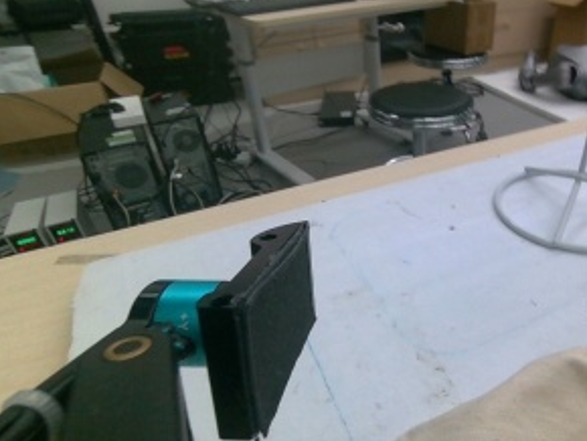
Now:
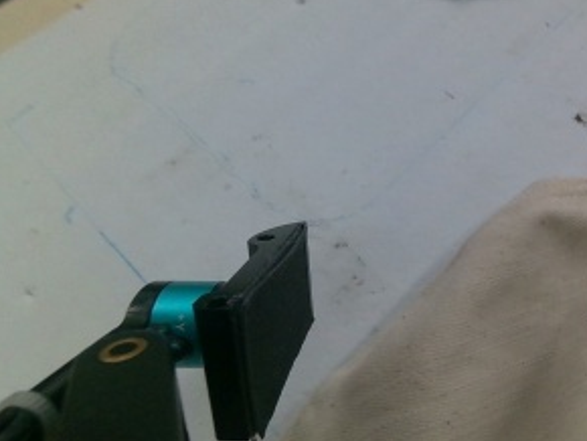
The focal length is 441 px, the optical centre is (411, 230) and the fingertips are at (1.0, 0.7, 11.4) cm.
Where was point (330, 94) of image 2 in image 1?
[456, 282]
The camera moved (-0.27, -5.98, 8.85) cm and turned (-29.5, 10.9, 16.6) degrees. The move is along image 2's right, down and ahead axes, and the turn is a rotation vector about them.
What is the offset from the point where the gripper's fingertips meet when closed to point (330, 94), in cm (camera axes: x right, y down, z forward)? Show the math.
In image 1: (456, 282)
Lens distortion: small
Without the rotation = (456, 282) rotated by (29.5, -10.9, -16.6) degrees = (350, 44)
Disparity in y = 44 - 94 = -50 px
Pixels from centre = 44 - 230 = -186 px
Depth = (focal length * move down - pixels from centre * move ahead) / disparity = (441 * (-5.98) - (-186) * 8.85) / (-50) = (-2637.18 - (-1646.1)) / (-50) = -991.08 / (-50) = 19.8 cm
Right of the camera = (x - centre x) * depth / focal length = (330 - 411) * 19.8 / 441 = -3.6 cm
Down from the camera = (y - centre y) * depth / focal length = (94 - 230) * 19.8 / 441 = -6.1 cm
From the fingertips = (right, down, depth) - fingertips = (-3.6, -6.1, 19.8) - (1.0, 0.7, 11.4) = (-4.6, -6.8, 8.4) cm
Between the fingers? no
